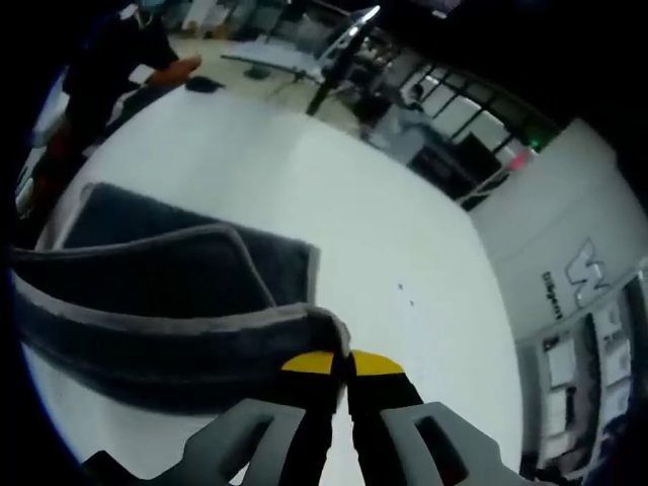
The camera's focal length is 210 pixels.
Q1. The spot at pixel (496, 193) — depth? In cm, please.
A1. around 200.9 centimeters

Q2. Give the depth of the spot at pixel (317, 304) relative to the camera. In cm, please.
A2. around 24.5 centimeters

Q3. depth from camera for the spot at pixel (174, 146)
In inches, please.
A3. around 9.4 inches

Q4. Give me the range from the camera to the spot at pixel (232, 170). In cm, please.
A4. around 27.8 centimeters

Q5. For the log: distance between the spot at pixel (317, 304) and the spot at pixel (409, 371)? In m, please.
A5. around 0.166 meters

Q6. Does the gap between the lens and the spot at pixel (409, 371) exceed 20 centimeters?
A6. yes

